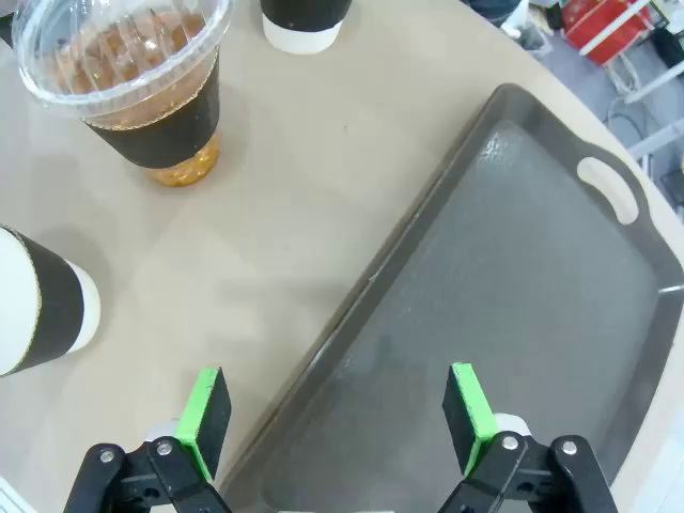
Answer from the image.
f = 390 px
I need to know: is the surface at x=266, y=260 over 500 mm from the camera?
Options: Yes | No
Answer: No
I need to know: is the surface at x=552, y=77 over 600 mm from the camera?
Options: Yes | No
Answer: No
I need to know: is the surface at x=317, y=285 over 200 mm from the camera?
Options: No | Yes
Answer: Yes
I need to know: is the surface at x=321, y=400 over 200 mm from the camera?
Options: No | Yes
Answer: Yes
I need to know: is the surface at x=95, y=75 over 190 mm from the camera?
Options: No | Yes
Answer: No
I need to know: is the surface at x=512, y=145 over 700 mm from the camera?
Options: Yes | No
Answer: No
